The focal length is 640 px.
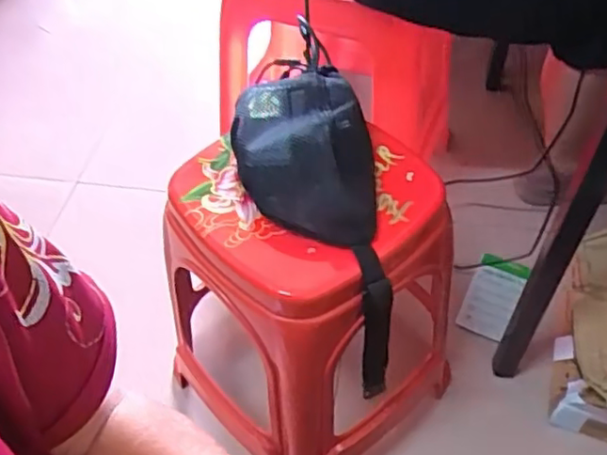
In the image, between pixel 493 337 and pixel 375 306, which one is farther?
pixel 493 337

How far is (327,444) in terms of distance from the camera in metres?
0.80

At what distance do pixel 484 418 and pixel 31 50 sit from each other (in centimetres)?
125.7

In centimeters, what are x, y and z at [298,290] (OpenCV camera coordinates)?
(-0.5, 6.1, 61.3)

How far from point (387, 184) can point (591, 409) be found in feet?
1.54

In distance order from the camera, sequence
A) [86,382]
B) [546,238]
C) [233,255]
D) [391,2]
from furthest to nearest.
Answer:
[546,238] > [391,2] > [233,255] > [86,382]

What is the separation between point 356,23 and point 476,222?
517 mm

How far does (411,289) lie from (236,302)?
0.779 feet

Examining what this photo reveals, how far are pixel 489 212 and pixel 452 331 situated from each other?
25.3cm

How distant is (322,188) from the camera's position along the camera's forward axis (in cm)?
66.0

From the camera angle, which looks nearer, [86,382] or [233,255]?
[86,382]

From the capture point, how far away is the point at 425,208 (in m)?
0.69

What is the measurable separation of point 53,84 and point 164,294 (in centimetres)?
58.9

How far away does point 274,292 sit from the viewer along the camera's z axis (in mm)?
621

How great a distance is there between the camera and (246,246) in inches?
25.43

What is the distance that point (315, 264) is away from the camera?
634 mm

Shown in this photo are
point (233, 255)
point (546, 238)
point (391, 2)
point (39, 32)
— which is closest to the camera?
point (233, 255)

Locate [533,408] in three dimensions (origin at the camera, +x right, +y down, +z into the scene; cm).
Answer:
(36.6, 28.9, 101.5)

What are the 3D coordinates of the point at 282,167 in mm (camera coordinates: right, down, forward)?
(-22, -63, 671)

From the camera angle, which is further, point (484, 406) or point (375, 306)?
point (484, 406)

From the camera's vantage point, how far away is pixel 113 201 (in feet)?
4.27

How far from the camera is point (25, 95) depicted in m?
1.50

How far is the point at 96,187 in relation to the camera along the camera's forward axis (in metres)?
1.30
